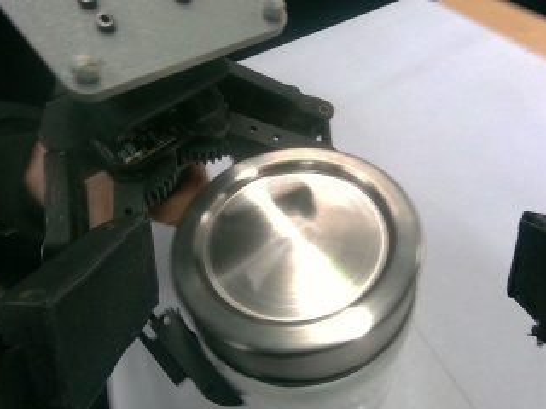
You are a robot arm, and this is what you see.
Measured from the camera, the spot at pixel (217, 329) is 3.7 inches away.
The distance between the lens and the spot at pixel (132, 372) is 10.2 inches.
The distance from the spot at pixel (464, 367) to the spot at pixel (504, 271) is 3.0 inches.
Relative to the camera, the spot at pixel (162, 232) sits at a depth of 13.0 inches.
The estimated depth of the spot at pixel (464, 367) from the camera is 8.6 inches.
From the lens, the spot at pixel (504, 271) is about 9.8 inches away.
Of the spot at pixel (323, 251) and the spot at pixel (509, 355), the camera is farther from the spot at pixel (509, 355).
